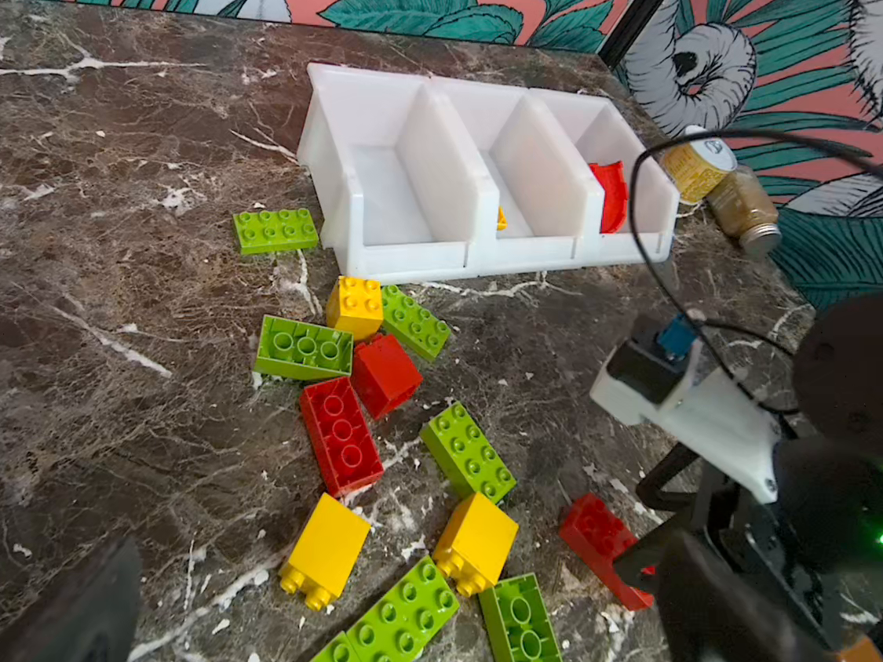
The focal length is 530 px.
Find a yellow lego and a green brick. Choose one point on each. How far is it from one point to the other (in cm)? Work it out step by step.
Yellow lego: pixel (321, 561), depth ≈ 27.9 cm
Green brick: pixel (525, 646), depth ≈ 30.5 cm
Gap across the image ≈ 12.9 cm
Depth gap = 30.5 − 27.9 = 2.6 cm
Straight-line distance = √(gap across the image² + depth gap²) = √(12.9² + 2.6²) = 13.2 cm
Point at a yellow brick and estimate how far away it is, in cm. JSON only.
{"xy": [357, 293], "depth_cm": 37.9}
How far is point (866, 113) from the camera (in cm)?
65.3
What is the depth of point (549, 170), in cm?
51.7
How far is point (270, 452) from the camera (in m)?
0.333
